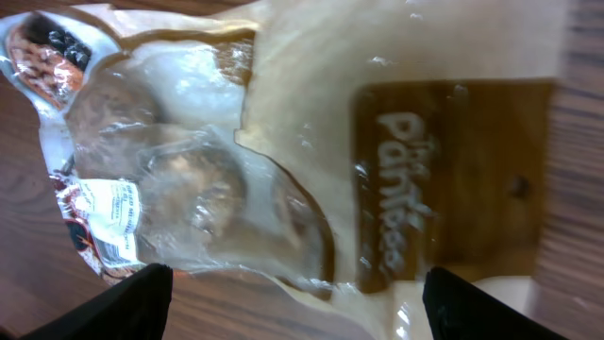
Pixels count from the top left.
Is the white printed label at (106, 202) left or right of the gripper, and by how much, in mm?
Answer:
left: 92 mm
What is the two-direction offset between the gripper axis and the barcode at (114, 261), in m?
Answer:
left: 0.093 m, down: 0.034 m
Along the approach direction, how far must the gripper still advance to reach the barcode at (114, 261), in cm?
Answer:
4.7 cm
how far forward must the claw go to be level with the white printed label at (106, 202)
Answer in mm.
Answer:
52 mm
